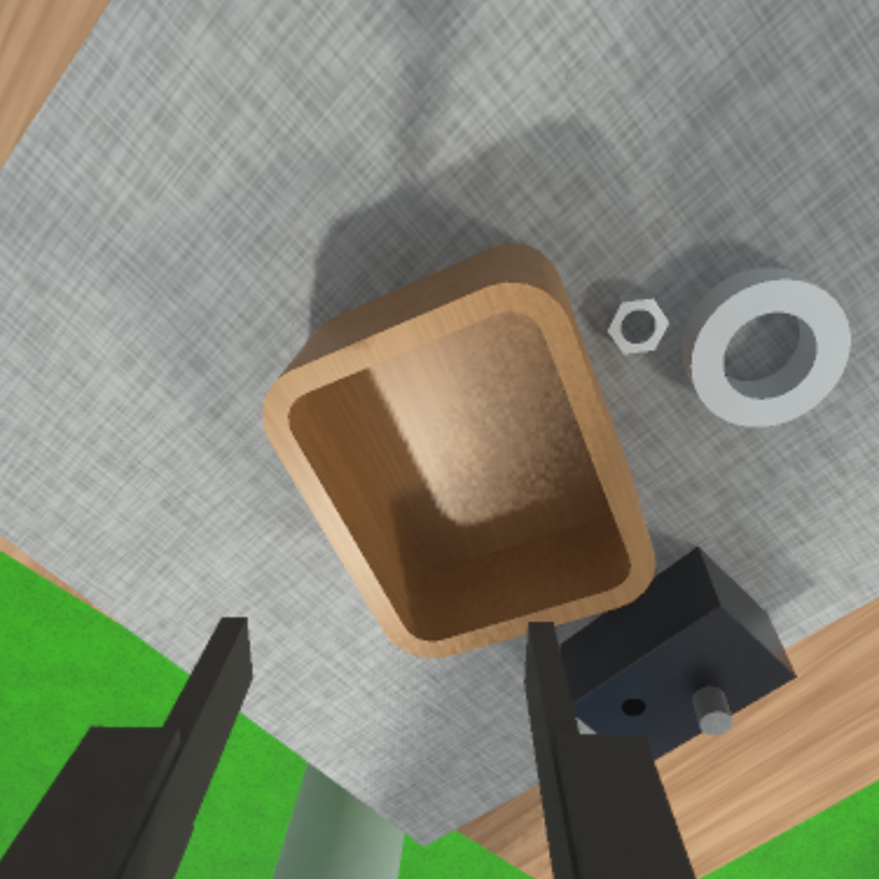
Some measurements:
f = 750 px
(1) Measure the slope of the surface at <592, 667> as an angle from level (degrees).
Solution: around 90°
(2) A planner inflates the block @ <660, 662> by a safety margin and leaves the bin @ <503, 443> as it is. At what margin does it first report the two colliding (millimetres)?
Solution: around 36 mm
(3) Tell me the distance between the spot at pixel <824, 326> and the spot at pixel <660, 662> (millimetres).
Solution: around 142 mm
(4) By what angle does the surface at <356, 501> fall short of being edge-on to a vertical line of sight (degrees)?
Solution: around 0°
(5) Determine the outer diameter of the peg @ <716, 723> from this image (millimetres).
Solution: around 13 mm
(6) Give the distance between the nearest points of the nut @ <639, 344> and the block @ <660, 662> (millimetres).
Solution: around 97 mm
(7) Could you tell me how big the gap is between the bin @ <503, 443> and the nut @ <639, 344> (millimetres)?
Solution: around 10 mm
